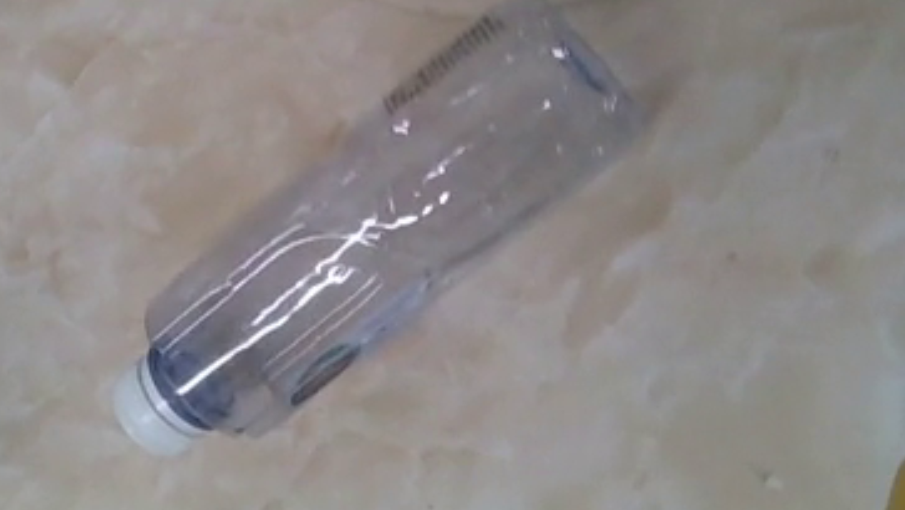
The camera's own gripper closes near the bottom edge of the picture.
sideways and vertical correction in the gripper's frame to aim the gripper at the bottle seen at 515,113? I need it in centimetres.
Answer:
right: 3.4 centimetres, down: 4.5 centimetres
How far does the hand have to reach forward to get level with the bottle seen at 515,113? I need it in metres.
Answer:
approximately 0.190 metres
